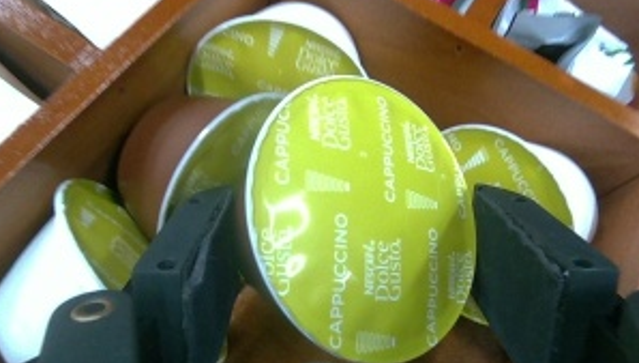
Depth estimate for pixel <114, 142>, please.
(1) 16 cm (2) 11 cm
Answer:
2
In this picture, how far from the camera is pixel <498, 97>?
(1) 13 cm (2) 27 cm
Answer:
1
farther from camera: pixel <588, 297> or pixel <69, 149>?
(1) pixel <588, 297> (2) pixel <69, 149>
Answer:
2
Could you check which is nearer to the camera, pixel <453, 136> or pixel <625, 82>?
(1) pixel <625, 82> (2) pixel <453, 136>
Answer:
2
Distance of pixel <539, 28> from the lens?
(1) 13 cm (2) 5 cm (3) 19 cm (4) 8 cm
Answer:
1
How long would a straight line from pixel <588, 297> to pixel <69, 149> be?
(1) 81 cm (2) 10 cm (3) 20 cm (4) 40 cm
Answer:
2
